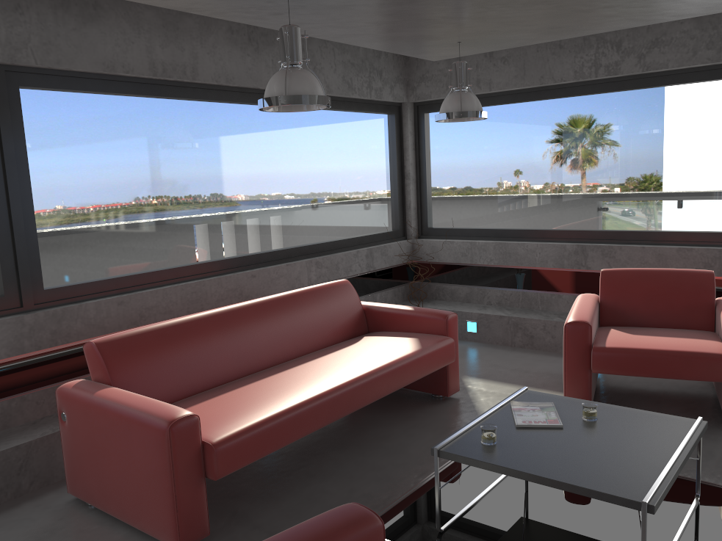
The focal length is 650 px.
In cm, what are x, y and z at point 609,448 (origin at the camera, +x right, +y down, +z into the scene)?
(114, 81, 298)

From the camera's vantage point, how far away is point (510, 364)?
5.73 m

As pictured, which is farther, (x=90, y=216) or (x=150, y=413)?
(x=90, y=216)

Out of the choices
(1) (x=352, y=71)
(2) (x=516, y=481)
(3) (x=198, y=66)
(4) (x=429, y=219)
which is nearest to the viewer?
(2) (x=516, y=481)

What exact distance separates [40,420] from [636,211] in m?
5.11

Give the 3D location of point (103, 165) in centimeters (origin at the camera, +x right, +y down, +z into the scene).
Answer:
(-177, -72, 447)

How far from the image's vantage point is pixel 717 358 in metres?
4.03

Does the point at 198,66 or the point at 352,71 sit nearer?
the point at 198,66

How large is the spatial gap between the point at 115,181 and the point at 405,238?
3.54m

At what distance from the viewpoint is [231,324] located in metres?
4.21

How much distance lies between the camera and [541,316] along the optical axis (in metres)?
6.17

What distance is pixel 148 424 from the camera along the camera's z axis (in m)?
2.98

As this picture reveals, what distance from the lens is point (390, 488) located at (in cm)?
358

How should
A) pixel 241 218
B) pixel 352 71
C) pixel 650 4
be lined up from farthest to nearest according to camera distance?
pixel 352 71
pixel 241 218
pixel 650 4

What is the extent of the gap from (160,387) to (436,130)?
4.50 metres

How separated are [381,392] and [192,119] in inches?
102

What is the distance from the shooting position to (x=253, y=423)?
324 centimetres

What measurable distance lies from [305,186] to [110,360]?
2.96m

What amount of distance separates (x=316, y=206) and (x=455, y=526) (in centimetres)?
368

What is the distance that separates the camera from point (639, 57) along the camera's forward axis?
220 inches

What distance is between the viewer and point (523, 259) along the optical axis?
6.50m

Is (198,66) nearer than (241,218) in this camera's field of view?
Yes

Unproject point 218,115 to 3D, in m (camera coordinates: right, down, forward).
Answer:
(-1.14, -1.24, 5.23)
